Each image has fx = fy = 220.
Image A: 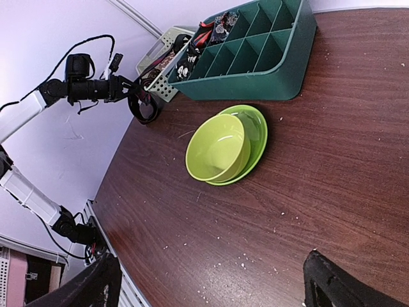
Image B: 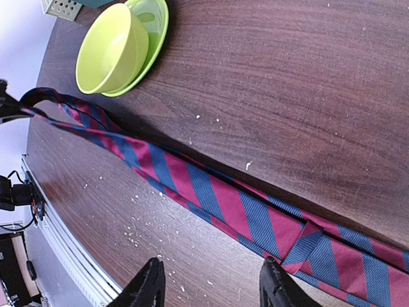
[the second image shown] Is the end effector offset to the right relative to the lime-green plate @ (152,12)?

Yep

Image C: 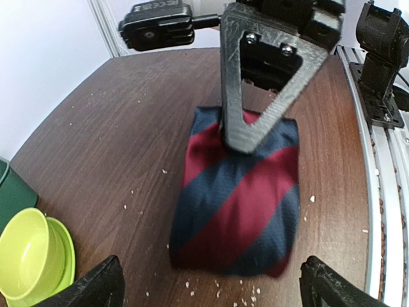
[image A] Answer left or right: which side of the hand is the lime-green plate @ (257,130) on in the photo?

right

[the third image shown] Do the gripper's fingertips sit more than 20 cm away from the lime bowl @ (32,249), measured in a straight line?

Yep

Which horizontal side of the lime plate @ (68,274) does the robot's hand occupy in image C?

right

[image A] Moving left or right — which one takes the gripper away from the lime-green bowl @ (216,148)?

left

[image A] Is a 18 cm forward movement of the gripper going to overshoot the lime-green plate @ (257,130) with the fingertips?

Nope

